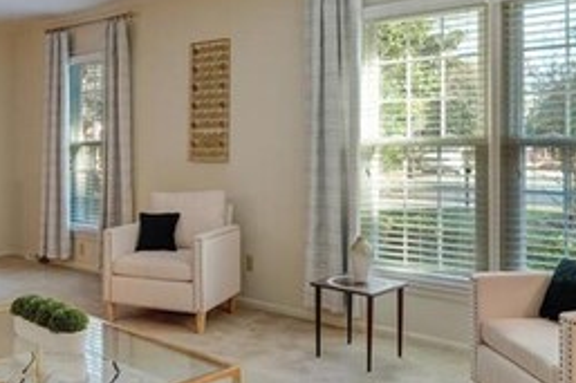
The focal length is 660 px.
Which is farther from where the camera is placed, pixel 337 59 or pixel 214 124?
pixel 214 124

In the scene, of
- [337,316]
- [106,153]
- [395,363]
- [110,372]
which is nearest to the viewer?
[110,372]

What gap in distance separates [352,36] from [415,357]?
1848 mm

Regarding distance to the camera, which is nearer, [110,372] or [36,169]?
[110,372]

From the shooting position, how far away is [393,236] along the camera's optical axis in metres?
4.12

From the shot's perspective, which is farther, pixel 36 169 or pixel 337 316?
pixel 36 169

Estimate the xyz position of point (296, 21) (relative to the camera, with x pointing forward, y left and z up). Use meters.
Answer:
(4.30, -0.04, 1.12)

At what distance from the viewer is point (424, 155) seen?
398 centimetres

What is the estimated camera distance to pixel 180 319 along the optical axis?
4.36 meters

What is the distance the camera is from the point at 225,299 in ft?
14.1

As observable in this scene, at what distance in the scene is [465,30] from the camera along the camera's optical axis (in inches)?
148

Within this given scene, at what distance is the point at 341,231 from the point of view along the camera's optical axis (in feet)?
13.5

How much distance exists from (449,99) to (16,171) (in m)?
4.46

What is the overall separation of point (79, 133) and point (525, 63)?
386 centimetres

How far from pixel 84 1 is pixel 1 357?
3.77 m

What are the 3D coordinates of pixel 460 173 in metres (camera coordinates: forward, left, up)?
(3.87, -0.94, 0.11)

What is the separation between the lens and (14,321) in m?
2.38

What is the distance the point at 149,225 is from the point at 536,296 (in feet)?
8.21

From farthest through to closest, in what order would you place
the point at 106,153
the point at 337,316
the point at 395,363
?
the point at 106,153 > the point at 337,316 > the point at 395,363

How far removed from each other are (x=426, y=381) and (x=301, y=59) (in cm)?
208

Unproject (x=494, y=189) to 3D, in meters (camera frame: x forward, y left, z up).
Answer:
(3.72, -1.08, 0.02)

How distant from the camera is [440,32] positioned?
12.6 feet

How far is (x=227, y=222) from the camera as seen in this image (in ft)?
15.0
